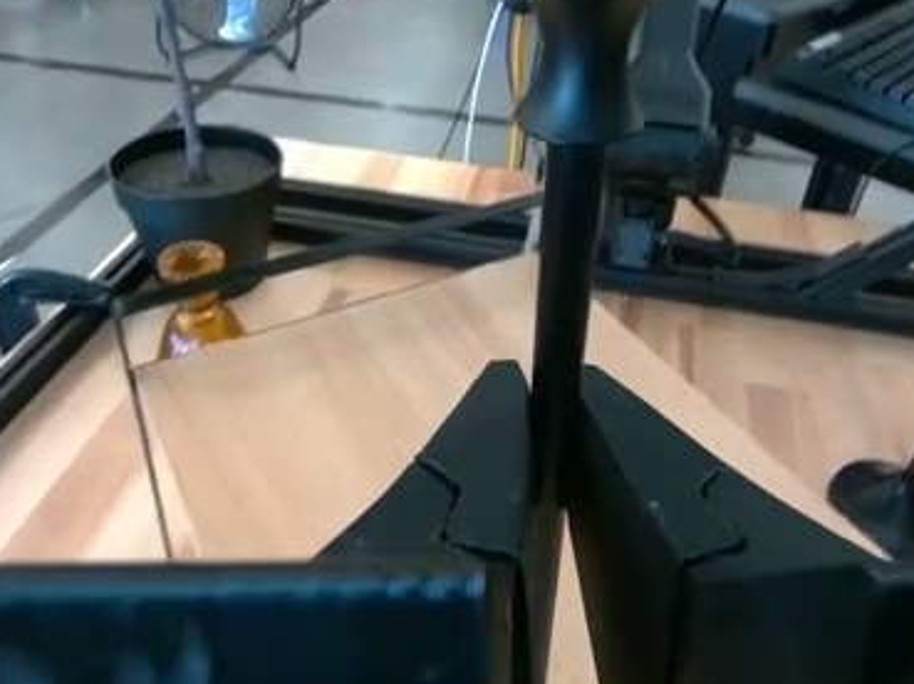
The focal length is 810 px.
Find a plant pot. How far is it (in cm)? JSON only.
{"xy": [221, 214], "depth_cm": 53.9}
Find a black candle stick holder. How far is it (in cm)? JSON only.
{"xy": [887, 499], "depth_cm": 45.8}
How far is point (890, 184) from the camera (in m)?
0.789
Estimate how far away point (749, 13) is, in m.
0.825
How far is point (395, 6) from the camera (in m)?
4.027
